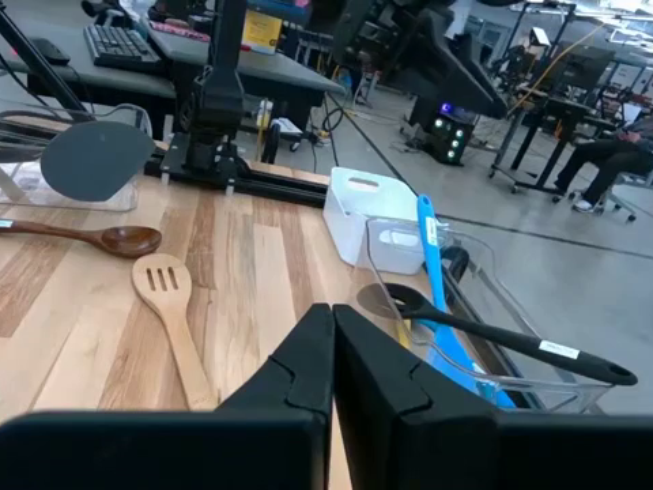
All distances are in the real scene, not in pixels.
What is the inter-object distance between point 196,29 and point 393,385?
58.85 inches

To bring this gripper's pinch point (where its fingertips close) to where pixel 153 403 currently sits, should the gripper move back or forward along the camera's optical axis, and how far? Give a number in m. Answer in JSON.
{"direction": "forward", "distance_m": 0.237}

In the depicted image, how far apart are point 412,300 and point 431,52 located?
0.259 metres

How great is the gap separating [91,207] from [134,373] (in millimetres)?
300

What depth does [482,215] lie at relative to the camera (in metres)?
3.947

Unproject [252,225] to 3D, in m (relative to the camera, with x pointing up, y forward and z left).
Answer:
(0.030, 0.667, 0.114)

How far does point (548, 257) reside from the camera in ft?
11.498

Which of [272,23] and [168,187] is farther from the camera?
[272,23]

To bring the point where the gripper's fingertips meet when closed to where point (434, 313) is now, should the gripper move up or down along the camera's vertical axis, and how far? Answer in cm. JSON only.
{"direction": "down", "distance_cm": 5.2}

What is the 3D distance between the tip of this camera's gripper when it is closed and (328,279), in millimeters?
484

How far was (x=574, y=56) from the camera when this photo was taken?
173.44 inches

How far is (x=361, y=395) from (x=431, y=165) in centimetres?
512.4

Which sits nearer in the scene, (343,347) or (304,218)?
(343,347)

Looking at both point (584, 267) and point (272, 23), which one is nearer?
point (272, 23)

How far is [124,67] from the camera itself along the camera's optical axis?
0.992 metres

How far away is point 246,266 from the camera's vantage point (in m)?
0.564

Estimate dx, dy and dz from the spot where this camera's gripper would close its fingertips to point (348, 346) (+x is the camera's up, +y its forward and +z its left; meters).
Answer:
(0.000, -0.028, -0.003)

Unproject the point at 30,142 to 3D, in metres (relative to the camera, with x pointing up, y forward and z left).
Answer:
(0.159, 0.645, 0.457)

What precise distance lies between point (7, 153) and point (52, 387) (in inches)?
12.82

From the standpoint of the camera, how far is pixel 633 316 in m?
3.018

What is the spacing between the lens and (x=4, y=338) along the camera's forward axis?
35.3 centimetres

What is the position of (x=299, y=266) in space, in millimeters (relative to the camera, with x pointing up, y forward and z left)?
(-29, 603, 37)

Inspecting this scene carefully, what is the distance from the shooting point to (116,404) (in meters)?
0.335

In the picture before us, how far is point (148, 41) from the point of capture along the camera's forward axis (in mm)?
1154

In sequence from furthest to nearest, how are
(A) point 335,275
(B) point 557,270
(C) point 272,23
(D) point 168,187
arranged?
1. (B) point 557,270
2. (C) point 272,23
3. (D) point 168,187
4. (A) point 335,275

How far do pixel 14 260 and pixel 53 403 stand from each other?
7.83 inches

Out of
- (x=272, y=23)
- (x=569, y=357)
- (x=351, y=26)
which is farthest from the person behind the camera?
(x=272, y=23)
